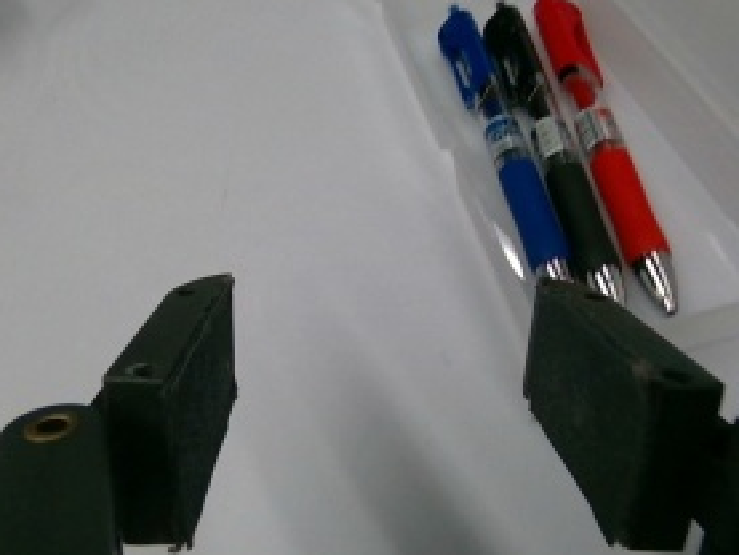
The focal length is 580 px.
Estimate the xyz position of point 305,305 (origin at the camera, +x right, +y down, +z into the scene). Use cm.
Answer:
(-2.0, 0.9, 18.1)

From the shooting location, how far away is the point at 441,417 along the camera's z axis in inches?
6.10

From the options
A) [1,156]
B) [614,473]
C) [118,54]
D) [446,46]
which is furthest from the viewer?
[118,54]

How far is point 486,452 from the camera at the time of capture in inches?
5.84

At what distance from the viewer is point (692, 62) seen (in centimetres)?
20.8

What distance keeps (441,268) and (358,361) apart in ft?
0.128

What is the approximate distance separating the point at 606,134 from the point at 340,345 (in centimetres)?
10.5

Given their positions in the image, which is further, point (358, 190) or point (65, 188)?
point (65, 188)

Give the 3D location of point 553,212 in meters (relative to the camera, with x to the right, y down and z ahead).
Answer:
(0.054, -0.019, 0.174)

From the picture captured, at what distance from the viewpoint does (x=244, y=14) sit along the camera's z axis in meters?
0.281

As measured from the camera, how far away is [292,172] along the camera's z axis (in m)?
0.215

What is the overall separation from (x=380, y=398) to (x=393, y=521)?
0.105 feet

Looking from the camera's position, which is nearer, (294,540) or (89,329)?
(294,540)

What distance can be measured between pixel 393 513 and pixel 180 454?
3.39 inches

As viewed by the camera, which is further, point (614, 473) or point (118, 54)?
point (118, 54)

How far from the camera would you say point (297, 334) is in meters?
0.176

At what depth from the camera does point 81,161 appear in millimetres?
241

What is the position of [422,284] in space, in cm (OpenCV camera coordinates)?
(1.6, 0.2, 17.9)

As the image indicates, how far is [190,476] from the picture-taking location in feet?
0.246

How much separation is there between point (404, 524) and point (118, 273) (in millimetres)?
131

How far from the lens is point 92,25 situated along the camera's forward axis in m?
0.305

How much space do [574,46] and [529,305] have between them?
102 mm

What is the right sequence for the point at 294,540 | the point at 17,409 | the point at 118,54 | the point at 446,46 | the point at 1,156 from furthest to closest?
1. the point at 118,54
2. the point at 1,156
3. the point at 446,46
4. the point at 17,409
5. the point at 294,540
